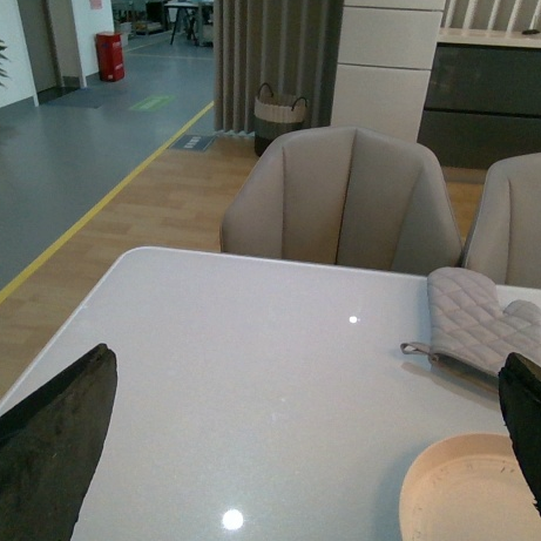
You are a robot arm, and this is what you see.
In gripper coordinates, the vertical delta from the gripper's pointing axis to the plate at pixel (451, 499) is 0.332 m down.
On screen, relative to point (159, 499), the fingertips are higher.
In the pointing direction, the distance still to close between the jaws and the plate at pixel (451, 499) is 0.186 m.
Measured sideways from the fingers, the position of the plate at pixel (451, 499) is 0.166 m right.
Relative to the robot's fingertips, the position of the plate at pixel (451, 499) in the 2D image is lower.
